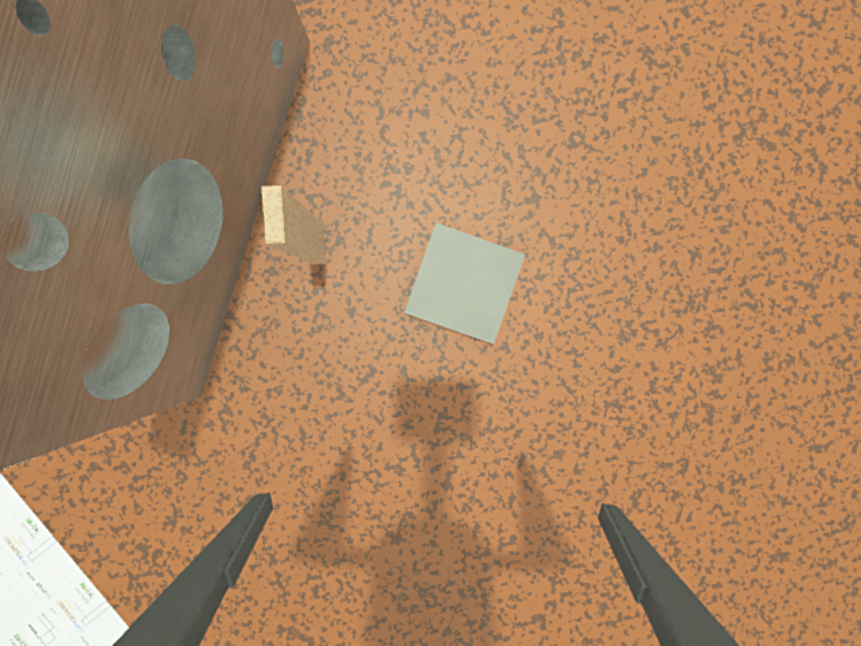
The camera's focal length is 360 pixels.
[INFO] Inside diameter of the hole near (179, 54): 1.7 cm
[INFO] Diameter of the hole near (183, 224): 5.4 cm
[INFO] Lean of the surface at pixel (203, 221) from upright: 78 deg
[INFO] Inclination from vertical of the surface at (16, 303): 0 deg
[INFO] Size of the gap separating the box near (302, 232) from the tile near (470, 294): 5.3 cm
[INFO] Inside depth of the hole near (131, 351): 1.1 cm
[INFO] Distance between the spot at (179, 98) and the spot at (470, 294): 15.4 cm
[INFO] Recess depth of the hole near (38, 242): 0.6 cm
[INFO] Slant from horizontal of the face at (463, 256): 0 deg
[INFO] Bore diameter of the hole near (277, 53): 1.3 cm
